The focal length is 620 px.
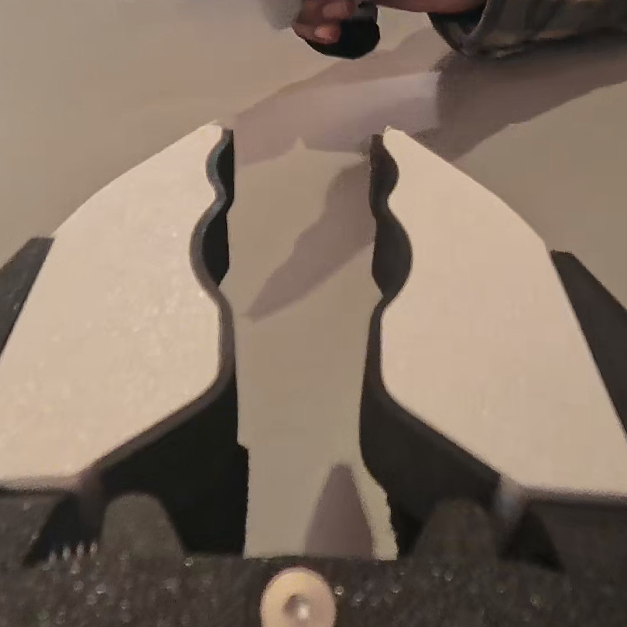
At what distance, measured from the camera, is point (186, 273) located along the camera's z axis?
88mm

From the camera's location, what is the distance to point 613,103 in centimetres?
27.2

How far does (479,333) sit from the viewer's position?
82mm

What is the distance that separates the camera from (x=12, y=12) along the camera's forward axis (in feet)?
1.47

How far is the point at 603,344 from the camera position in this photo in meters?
0.08

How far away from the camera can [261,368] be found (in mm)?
246
